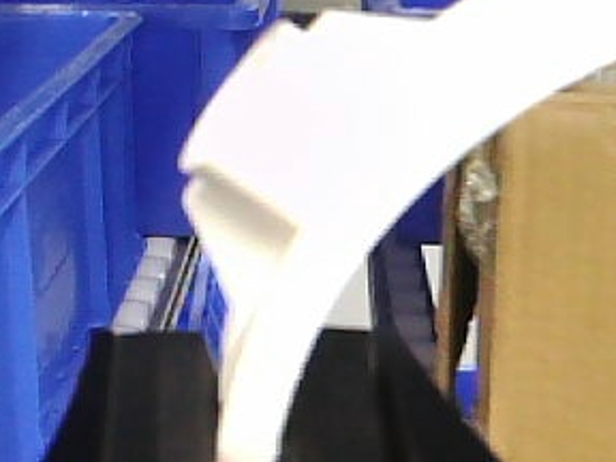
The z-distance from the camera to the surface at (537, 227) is 0.372 m.
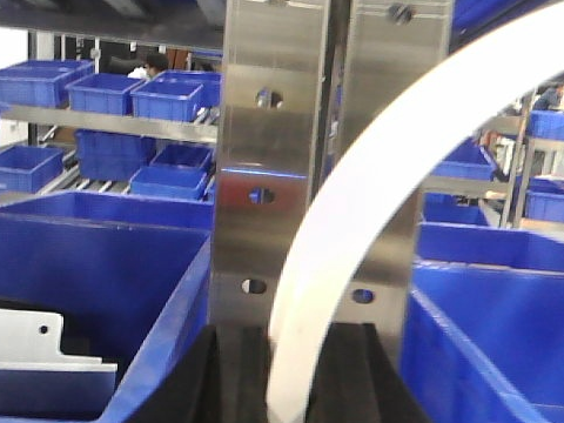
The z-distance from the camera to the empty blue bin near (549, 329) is 0.678 m.
